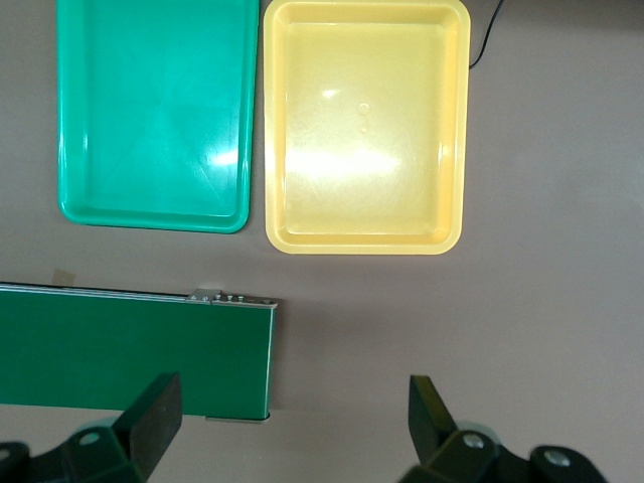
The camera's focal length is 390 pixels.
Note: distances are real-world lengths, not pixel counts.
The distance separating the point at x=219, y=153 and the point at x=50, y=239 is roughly 27 cm.
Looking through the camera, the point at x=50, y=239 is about 54 cm away.
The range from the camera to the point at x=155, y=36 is 52 cm.
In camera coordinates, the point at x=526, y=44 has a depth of 53 cm.
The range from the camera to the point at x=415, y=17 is 51 cm.
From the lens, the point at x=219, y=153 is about 54 cm away.
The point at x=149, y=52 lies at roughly 52 cm from the camera.
